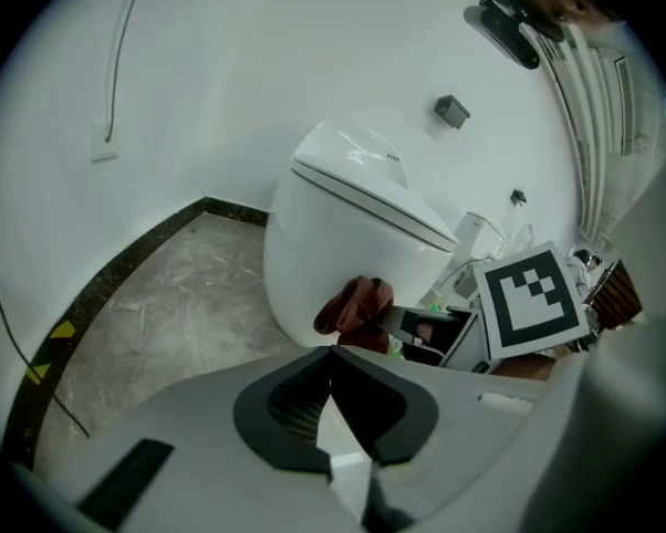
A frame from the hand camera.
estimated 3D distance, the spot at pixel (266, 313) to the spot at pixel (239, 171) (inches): 28.7
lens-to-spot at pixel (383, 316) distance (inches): 7.0
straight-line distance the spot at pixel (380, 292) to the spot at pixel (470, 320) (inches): 4.1
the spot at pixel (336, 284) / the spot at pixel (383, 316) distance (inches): 3.0
